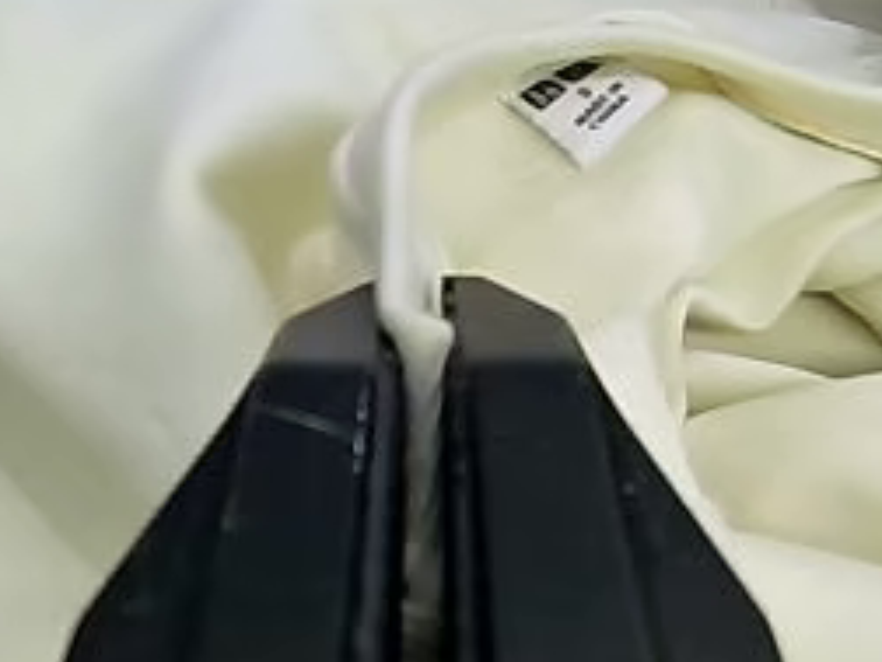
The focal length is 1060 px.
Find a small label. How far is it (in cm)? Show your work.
Pixel: (589, 99)
Opposite edges: (559, 67), (626, 134)
Size in pixels = √((626 − 559)² + (134 − 67)²) = 95 px
True size ≈ 1.2 cm
Distance from the camera = focal length × true size ÷ size in pixels = 1060 × 1.2 ÷ 95 = 13.4 cm
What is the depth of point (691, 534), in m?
0.06
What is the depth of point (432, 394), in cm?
8.1
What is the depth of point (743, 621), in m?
0.06
